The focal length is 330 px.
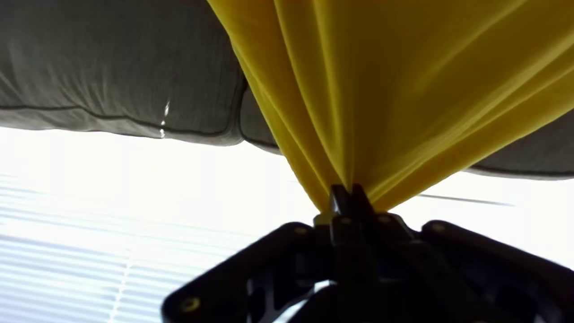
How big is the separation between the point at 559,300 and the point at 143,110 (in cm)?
59.1

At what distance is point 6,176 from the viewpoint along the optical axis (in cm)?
95.8

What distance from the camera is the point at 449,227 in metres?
0.12

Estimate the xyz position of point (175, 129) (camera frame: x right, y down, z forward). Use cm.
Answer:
(-19.8, -6.0, 57.3)

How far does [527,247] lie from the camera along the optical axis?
0.75 meters

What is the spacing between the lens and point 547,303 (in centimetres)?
9.1

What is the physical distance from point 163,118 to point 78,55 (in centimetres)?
16.9

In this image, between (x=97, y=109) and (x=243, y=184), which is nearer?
(x=97, y=109)

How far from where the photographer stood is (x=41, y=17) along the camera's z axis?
54.5 cm

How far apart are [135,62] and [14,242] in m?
0.73

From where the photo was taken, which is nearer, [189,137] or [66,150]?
[189,137]

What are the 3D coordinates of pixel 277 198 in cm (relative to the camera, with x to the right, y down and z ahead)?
(-3.1, 9.4, 88.0)

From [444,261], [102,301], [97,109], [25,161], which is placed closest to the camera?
[444,261]

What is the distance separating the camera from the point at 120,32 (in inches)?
20.75

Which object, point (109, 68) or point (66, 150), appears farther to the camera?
point (66, 150)

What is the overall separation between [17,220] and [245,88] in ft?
2.73

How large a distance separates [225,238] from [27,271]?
54.1cm

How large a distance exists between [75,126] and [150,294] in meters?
0.45

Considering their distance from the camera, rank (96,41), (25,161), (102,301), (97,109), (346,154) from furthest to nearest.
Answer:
(25,161)
(102,301)
(97,109)
(96,41)
(346,154)

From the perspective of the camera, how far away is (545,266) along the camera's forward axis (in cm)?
9.9

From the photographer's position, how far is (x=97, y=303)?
2.759ft

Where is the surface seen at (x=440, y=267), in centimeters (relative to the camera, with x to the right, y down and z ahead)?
(4.2, 2.9, 9.3)

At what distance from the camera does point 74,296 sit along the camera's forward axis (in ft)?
2.79
